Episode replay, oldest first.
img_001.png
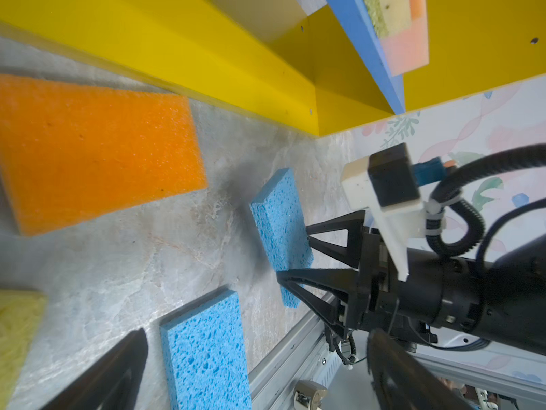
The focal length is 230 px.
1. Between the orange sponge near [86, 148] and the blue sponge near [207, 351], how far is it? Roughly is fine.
16 centimetres
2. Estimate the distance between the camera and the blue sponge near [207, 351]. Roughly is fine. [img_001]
18 centimetres
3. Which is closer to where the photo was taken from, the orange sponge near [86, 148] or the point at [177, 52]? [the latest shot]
the orange sponge near [86, 148]
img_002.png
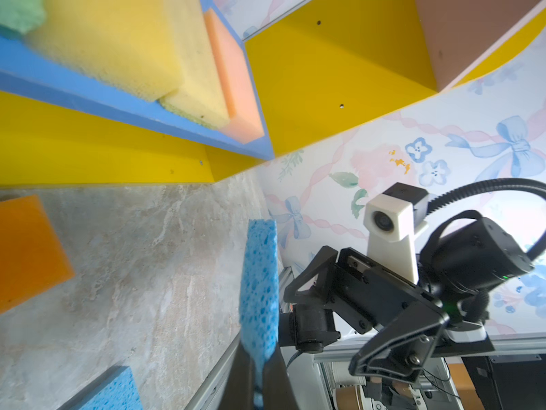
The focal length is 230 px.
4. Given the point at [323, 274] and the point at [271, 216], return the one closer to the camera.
the point at [323, 274]
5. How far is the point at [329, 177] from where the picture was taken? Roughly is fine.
76 centimetres
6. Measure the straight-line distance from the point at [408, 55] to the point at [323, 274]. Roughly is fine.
32 centimetres
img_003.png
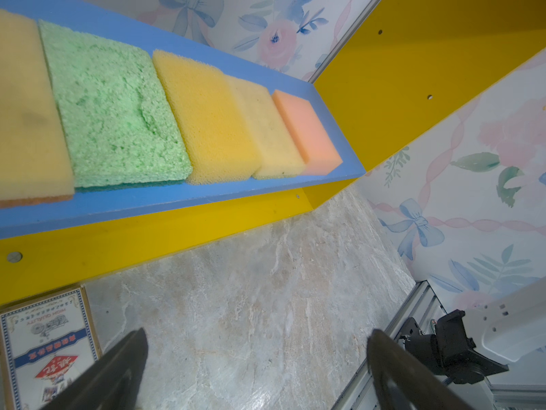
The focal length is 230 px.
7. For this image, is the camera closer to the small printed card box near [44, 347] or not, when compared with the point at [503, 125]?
yes
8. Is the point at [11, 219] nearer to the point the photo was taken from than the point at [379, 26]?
yes
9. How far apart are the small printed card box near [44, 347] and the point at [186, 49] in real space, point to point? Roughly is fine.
30 centimetres
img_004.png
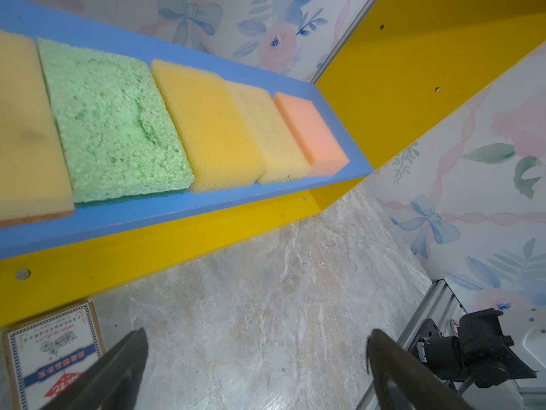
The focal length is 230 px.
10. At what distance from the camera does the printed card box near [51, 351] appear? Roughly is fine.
17 centimetres
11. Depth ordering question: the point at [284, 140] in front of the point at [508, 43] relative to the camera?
yes
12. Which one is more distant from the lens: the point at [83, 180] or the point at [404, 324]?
the point at [404, 324]
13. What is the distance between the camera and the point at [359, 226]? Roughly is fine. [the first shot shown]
25 centimetres
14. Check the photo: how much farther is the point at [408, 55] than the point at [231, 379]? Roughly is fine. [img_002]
28 centimetres
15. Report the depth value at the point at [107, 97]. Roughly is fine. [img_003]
15 centimetres
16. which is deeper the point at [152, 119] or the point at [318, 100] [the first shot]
the point at [318, 100]
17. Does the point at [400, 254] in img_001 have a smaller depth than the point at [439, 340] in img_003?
yes
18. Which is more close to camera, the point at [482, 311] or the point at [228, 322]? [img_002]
the point at [482, 311]
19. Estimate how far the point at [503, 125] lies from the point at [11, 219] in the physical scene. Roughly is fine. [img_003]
84 centimetres
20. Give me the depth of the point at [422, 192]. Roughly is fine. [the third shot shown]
71 centimetres
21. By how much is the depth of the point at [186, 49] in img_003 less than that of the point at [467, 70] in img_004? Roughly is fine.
6 centimetres
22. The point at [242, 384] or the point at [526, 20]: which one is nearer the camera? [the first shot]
the point at [242, 384]
